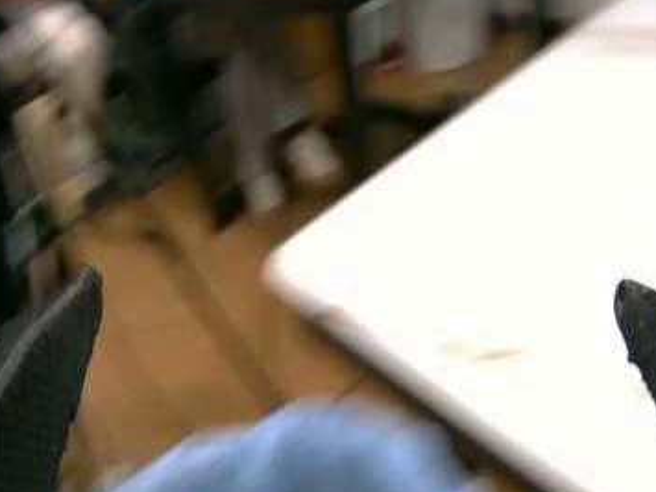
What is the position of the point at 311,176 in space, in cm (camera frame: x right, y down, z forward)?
(-6.0, -18.2, 214.4)

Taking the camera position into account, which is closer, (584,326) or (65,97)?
(584,326)

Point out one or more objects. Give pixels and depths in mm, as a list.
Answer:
- table (632,243): 386 mm

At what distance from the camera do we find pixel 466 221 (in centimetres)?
44.2

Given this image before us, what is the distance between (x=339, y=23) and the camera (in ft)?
4.184

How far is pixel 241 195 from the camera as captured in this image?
2.285 metres

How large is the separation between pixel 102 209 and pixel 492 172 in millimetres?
2395

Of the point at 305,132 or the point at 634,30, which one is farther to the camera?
the point at 305,132

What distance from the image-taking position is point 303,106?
2.051 metres

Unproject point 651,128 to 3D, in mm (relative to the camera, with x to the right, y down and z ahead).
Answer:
(249, -67, 478)

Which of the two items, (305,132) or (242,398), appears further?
(305,132)

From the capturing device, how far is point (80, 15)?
7.649ft

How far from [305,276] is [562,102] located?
270 millimetres

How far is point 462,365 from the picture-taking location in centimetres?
34.0

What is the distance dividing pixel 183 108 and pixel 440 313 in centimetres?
192.4

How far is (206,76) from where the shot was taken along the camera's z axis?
2196 mm

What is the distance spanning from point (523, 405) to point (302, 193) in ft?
6.475

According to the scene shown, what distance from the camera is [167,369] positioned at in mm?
1722
